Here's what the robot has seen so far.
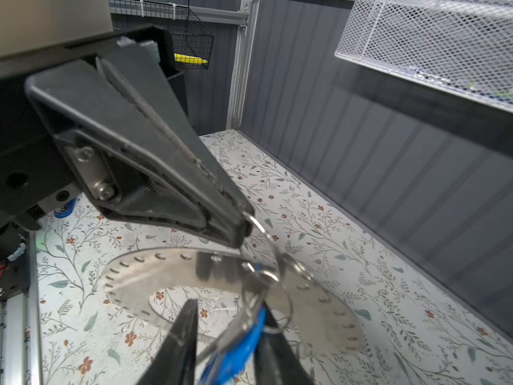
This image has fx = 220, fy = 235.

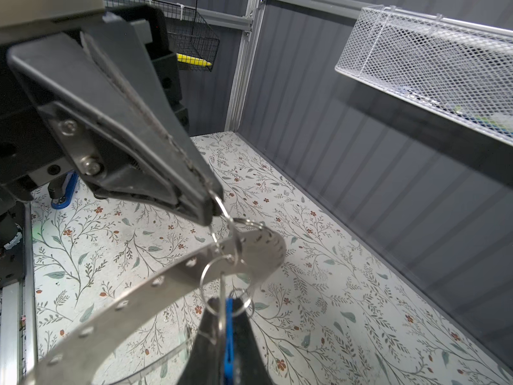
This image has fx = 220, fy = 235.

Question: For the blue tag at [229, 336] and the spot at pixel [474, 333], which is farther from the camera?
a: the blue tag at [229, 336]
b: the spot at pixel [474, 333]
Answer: b

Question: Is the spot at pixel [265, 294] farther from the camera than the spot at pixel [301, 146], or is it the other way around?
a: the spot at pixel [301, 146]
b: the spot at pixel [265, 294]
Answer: a

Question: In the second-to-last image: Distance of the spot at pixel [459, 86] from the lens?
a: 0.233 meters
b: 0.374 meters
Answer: b

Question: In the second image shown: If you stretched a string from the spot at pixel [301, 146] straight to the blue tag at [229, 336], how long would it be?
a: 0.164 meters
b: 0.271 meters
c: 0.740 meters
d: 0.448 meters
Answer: c

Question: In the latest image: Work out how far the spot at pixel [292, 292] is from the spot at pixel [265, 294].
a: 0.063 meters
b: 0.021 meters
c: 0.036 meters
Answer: a

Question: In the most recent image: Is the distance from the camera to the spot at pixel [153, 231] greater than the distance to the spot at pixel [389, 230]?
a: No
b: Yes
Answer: a

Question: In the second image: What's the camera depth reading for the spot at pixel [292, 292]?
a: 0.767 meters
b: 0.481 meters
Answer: b

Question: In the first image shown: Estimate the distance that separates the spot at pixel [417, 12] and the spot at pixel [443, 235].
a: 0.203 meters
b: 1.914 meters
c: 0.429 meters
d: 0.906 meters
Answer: c

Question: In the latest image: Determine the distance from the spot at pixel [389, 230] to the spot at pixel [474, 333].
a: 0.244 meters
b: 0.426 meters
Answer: a

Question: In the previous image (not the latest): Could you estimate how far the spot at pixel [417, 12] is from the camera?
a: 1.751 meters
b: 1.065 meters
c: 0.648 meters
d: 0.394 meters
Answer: d

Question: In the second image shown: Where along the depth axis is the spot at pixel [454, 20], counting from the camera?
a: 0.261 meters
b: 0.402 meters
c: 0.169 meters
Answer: b

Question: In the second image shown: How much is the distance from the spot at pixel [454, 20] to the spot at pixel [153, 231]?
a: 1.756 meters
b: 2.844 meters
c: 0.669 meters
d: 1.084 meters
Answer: c

